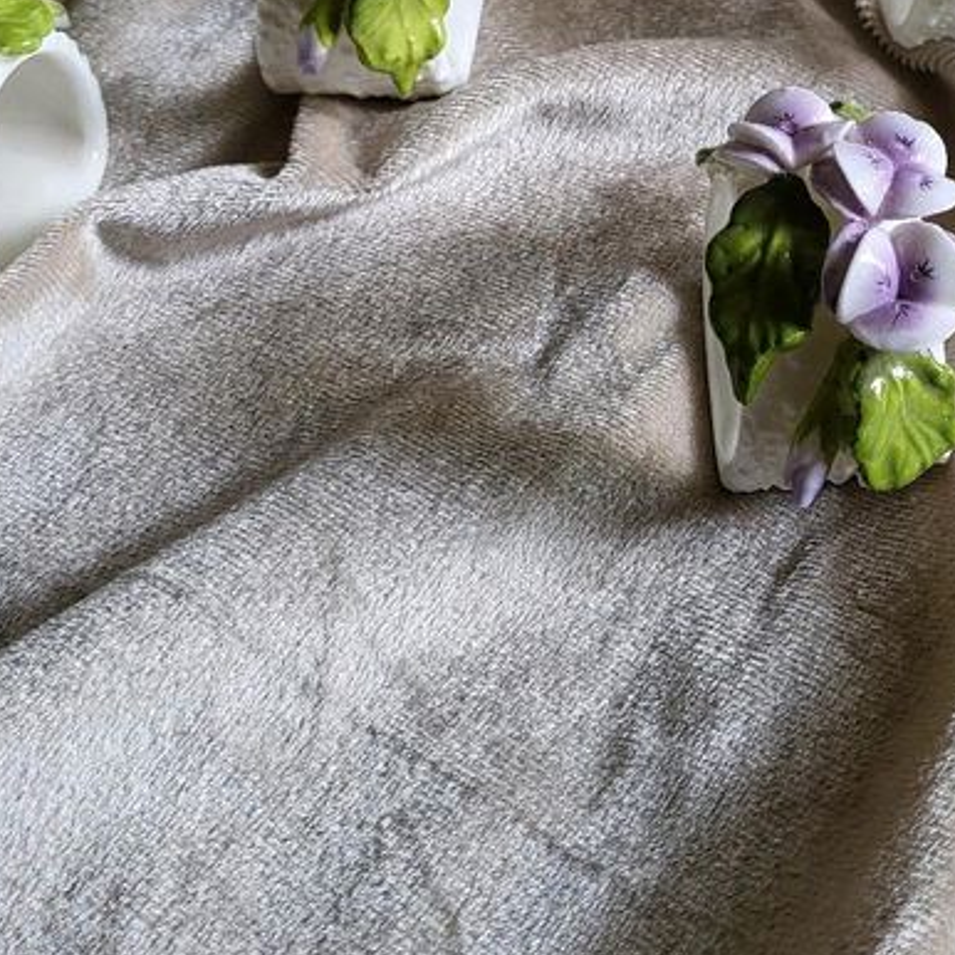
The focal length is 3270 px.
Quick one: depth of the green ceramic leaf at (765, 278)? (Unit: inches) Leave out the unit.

17.7

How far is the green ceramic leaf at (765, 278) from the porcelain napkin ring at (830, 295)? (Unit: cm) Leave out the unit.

1.1

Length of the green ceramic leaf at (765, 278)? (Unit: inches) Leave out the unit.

1.2

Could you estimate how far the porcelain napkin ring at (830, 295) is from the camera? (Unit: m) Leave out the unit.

0.443

